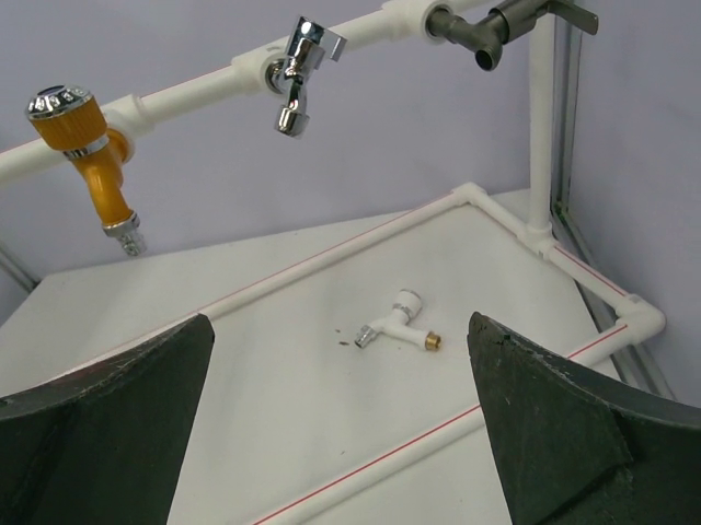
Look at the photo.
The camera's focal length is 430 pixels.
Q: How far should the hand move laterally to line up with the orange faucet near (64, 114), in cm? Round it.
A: Left: 17 cm.
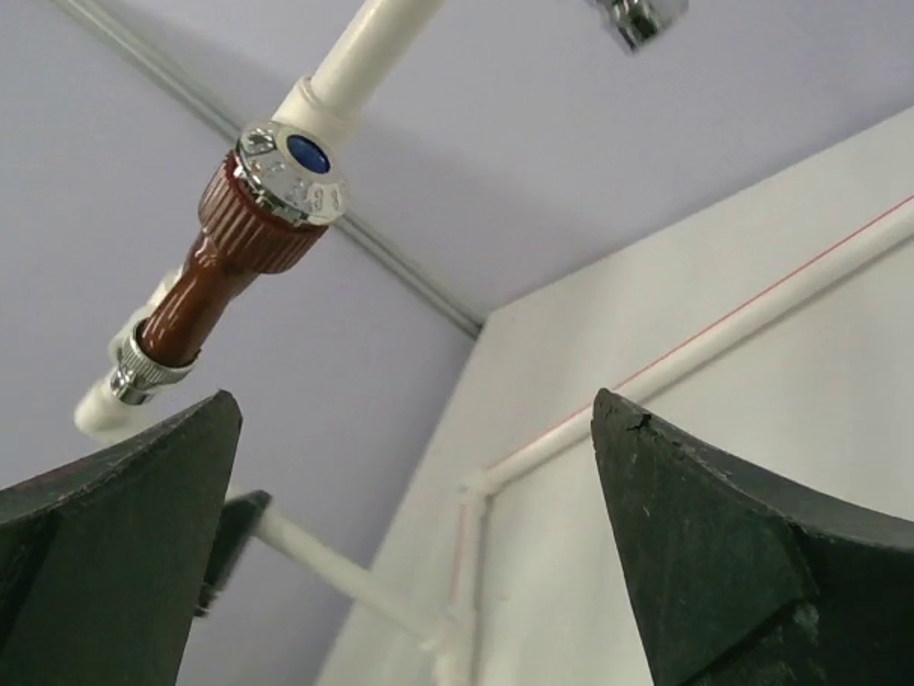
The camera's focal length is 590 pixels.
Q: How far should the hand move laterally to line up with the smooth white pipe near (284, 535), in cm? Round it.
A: Left: 11 cm.
